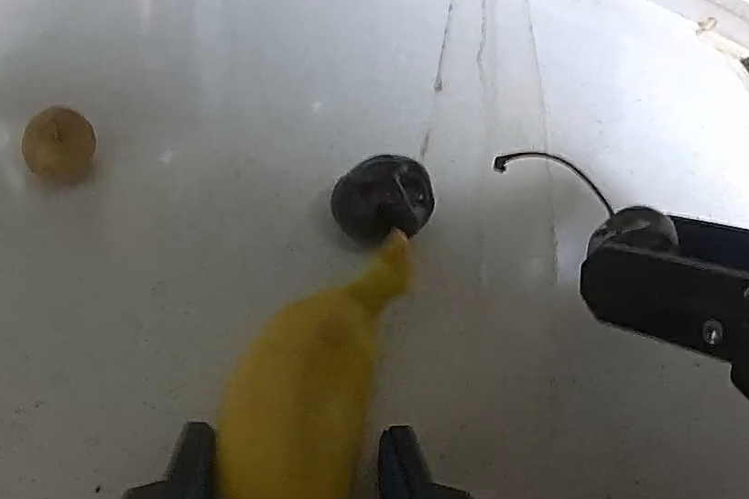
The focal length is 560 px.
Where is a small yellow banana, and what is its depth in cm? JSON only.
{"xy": [291, 422], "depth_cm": 10.8}
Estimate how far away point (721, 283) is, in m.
0.085
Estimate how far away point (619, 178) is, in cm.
20.2
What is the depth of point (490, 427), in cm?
13.6
